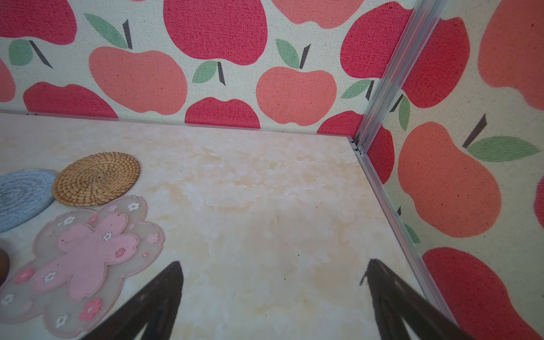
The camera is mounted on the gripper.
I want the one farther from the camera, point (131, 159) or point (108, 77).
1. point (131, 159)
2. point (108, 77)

2

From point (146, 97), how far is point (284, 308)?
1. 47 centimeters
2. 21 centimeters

1

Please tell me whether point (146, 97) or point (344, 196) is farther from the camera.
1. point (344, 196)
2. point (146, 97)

2

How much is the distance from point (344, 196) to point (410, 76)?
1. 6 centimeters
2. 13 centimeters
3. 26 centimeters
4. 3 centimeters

3

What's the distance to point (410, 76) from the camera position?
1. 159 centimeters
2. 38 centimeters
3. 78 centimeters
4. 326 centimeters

2

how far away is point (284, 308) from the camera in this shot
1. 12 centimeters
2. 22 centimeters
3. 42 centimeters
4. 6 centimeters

2

